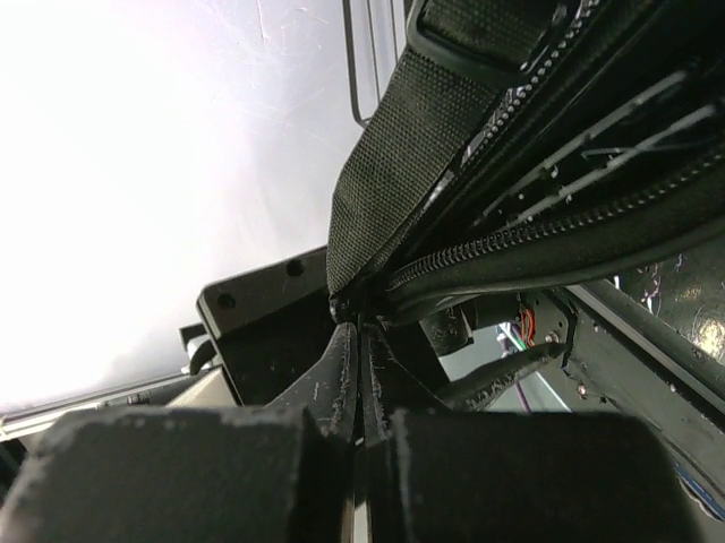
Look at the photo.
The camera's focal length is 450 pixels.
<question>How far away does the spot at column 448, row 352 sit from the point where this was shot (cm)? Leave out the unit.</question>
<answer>46</answer>
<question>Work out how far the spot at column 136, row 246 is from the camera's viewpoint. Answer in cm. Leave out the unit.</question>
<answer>69</answer>
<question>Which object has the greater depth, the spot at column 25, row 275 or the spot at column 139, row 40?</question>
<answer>spot at column 25, row 275</answer>
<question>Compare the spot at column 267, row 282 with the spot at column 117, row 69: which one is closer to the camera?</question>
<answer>spot at column 267, row 282</answer>
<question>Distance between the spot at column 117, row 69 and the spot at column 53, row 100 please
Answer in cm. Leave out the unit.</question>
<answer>9</answer>
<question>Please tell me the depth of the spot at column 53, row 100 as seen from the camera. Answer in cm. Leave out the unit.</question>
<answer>56</answer>
